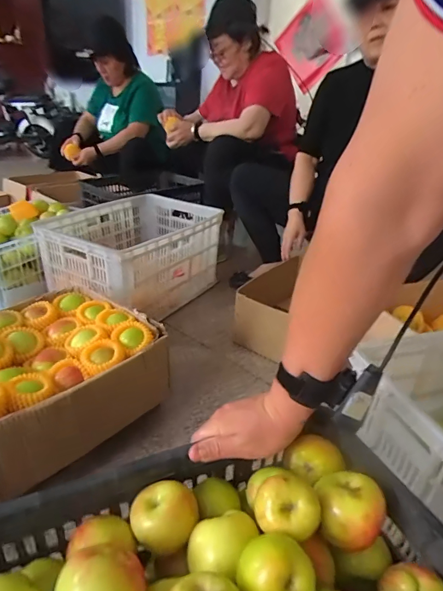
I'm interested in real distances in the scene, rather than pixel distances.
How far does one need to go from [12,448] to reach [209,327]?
667 millimetres

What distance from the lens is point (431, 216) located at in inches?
11.33

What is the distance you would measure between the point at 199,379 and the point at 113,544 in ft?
2.00

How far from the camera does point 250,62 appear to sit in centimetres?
149.6

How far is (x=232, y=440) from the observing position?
15.97 inches

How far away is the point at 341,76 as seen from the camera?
1238mm

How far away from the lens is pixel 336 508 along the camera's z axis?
36.2 cm

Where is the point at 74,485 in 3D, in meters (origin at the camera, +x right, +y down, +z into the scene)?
(-0.147, 0.189, 0.375)

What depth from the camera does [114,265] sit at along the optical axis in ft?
3.16

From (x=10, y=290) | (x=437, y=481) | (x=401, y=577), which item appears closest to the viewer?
(x=401, y=577)

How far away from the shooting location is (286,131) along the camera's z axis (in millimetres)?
1553

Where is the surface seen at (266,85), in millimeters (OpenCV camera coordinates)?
(164, -777, 1435)

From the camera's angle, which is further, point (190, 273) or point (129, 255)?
point (190, 273)

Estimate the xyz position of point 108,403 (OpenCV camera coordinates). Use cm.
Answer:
(-20.0, 19.0, 66.8)

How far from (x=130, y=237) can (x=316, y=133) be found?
2.450ft

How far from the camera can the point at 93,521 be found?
0.36 metres

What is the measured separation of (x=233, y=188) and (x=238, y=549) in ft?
3.96

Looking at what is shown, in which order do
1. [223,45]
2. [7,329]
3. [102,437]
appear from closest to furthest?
[102,437] → [7,329] → [223,45]

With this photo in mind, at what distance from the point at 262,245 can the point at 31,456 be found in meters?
1.07

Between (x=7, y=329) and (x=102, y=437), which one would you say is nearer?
(x=102, y=437)

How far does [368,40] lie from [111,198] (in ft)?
3.62

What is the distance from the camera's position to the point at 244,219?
142.8 centimetres

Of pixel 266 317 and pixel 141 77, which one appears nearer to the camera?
pixel 266 317
